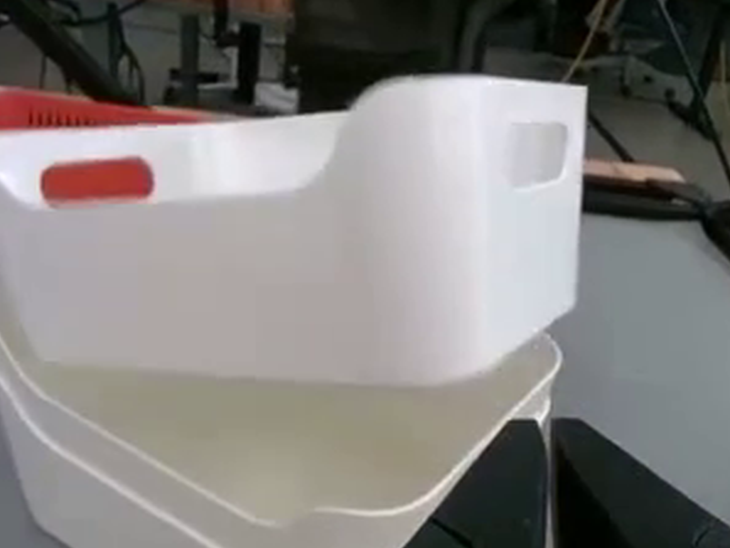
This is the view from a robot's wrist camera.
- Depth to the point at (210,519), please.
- Approximately 10.4 inches.
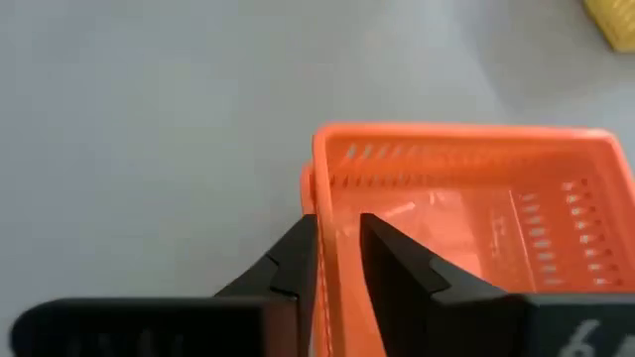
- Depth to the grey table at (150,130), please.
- Approximately 9.4 inches.
